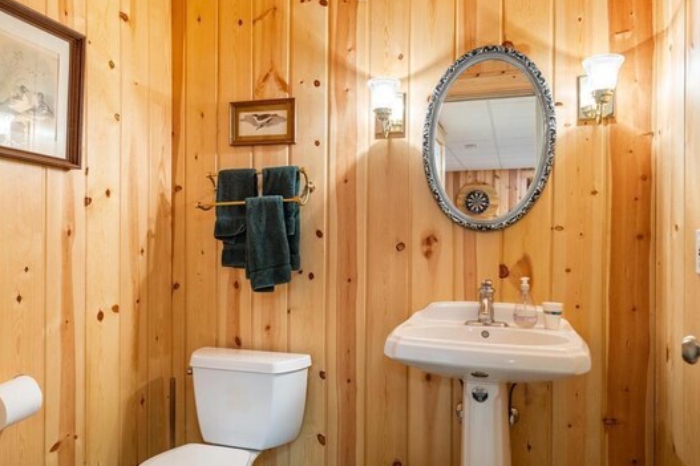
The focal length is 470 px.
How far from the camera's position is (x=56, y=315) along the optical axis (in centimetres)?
160

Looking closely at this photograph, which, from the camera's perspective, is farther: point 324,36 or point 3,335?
point 324,36

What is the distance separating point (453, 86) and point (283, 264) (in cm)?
98

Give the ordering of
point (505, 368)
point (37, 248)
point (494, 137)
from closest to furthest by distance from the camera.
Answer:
point (505, 368)
point (37, 248)
point (494, 137)

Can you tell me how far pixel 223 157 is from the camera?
7.02 ft

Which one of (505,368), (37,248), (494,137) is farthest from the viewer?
(494,137)

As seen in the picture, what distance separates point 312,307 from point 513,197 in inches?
36.7

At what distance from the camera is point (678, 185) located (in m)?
1.40

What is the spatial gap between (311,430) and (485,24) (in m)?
1.81

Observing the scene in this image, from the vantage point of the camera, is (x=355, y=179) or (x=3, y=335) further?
(x=355, y=179)

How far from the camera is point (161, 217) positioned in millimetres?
2128

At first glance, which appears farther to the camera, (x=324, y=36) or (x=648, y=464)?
(x=324, y=36)

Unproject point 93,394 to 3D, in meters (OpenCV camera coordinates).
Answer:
(-0.98, 0.62, 1.75)

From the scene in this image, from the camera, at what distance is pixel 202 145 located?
2.17 metres

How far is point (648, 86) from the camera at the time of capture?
5.52 ft

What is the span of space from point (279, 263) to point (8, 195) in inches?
36.6

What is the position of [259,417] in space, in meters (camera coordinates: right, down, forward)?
(-0.36, 0.73, 1.81)

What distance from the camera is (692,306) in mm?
1238

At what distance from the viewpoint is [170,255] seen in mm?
2179

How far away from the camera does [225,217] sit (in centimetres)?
198

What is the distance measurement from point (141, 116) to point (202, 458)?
142 cm

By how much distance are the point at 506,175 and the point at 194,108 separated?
143 cm

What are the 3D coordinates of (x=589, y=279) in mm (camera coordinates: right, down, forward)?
(871, 170, 1709)
